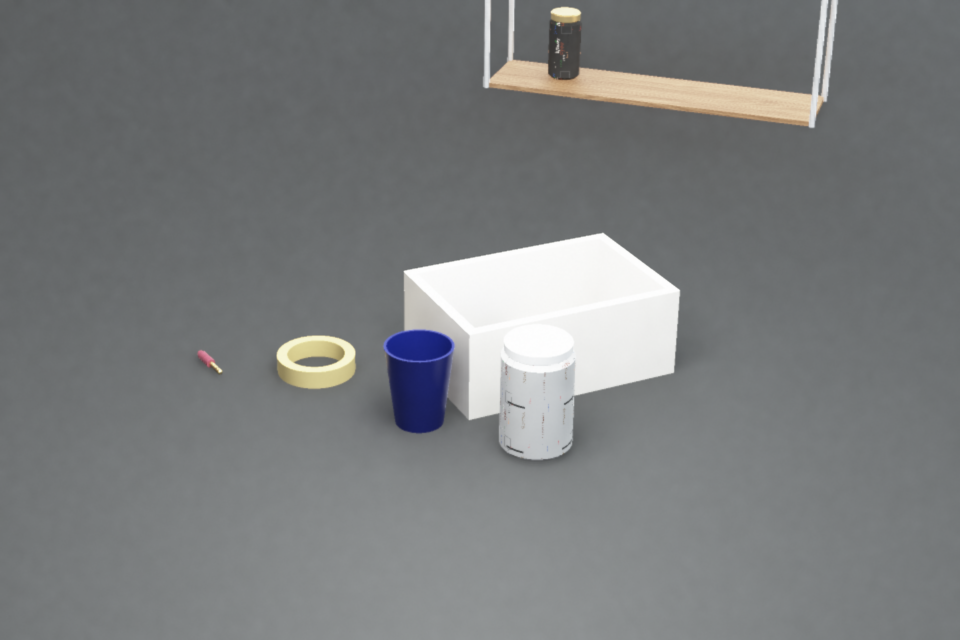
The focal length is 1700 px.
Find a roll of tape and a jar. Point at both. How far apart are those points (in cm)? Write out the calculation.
Roll of tape: pixel (316, 373), depth ≈ 219.1 cm
Jar: pixel (537, 392), depth ≈ 199.8 cm
Difference in the image plane ≈ 27.8 cm
Depth difference = 219.1 − 199.8 = 19.3 cm
Distance = √(difference in the image plane² + depth difference²) = √(27.8² + 19.3²) = 33.8 cm
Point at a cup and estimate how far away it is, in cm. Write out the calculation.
Location: (419, 378)
Edge pixels: (419, 329), (419, 432)
Size in the image = 432 − 329 = 103 px
True size ≈ 12.9 cm
Depth = focal length × true size ÷ size in the image = 1700 × 12.9 ÷ 103 = 212.9 cm
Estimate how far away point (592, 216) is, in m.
2.716
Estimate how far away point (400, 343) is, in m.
2.114
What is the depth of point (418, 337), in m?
2.121
